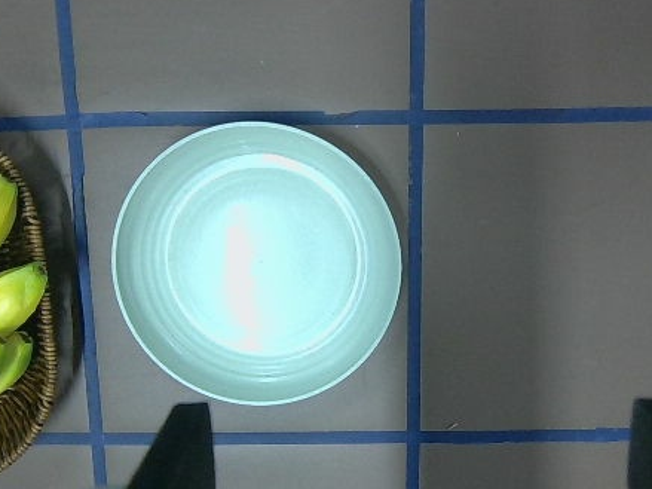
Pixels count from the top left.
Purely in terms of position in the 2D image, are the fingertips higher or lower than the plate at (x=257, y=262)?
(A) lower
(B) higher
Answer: (A)
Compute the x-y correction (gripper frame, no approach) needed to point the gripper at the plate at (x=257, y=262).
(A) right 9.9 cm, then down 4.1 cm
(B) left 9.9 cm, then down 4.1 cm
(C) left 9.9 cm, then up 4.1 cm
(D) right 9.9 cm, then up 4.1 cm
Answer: (B)
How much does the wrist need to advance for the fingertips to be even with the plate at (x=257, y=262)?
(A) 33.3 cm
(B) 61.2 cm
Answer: (A)
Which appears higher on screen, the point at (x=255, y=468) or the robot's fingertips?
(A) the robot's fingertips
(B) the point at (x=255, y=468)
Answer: (A)
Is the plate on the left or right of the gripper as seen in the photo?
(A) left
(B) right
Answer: (A)
